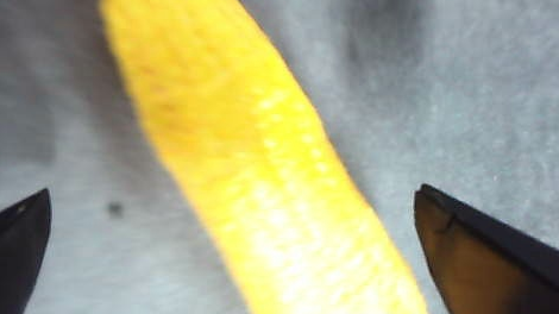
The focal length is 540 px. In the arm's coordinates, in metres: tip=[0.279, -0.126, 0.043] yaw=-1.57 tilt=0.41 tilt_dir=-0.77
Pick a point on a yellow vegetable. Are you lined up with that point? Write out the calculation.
Yellow vegetable: pixel (230, 121)
Where the gripper would land: (234, 205)
Offset right in the picture ≈ -0.004 m
Offset up in the picture ≈ 0.023 m
Picture right, in the arm's axes = (cos(yaw), sin(yaw)) = (cos(-1.57), sin(-1.57)) = (0.001, -1.000)
Picture up, in the arm's axes = (-sin(yaw), cos(yaw)) = (1.000, 0.001)
Move = offset right · picture right + offset up · picture up = -0.004 · (0.001, -1.000) + 0.023 · (1.000, 0.001) = (0.023, 0.004) m
Target = tip + move = (0.279, -0.126) + (0.023, 0.004) = (0.302, -0.122) m
Length of the move = √(0.023² + 0.004²) = 0.023 m
Lined up (within 0.02 m)? 0.023 ≥ 0.02, so no
